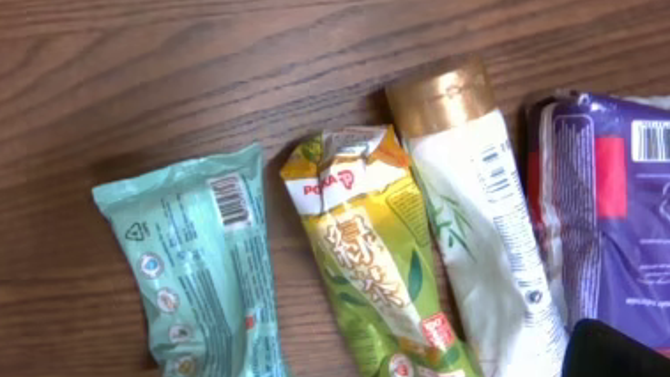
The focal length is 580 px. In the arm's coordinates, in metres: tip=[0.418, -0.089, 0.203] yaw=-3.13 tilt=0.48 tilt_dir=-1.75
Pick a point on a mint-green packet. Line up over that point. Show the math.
Mint-green packet: at (184, 213)
Spot straight below the gripper: (215, 224)
Gap right in the picture ≈ -0.015 m
Gap up in the picture ≈ 0.005 m
Picture right, in the arm's axes = (cos(yaw), sin(yaw)) = (cos(-3.13), sin(-3.13)) = (-1.000, -0.012)
Picture up, in the arm's axes = (-sin(yaw), cos(yaw)) = (0.012, -1.000)
Move = gap right * picture right + gap up * picture up = -0.015 * (-1.000, -0.012) + 0.005 * (0.012, -1.000) = (0.015, -0.005) m
Goal = tip + move = (0.418, -0.089) + (0.015, -0.005) = (0.433, -0.094) m
Length of the move = sqrt(0.015^2 + (-0.005)^2) = 0.016 m
Lined up before moving (within 0.02 m)? 0.016 < 0.02, so yes
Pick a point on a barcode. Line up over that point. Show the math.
Barcode: at (667, 138)
Spot straight below the gripper: (215, 224)
Gap right in the picture ≈ 0.210 m
Gap up in the picture ≈ 0.043 m
Picture right, in the arm's axes = (cos(yaw), sin(yaw)) = (cos(-3.13), sin(-3.13)) = (-1.000, -0.012)
Picture up, in the arm's axes = (-sin(yaw), cos(yaw)) = (0.012, -1.000)
Move = gap right * picture right + gap up * picture up = 0.210 * (-1.000, -0.012) + 0.043 * (0.012, -1.000) = (-0.209, -0.046) m
Goal = tip + move = (0.418, -0.089) + (-0.209, -0.046) = (0.209, -0.135) m
Length of the move = sqrt((-0.209)^2 + (-0.046)^2) = 0.214 m
Lined up before moving (within 0.02 m)? 0.214 >= 0.02, so no
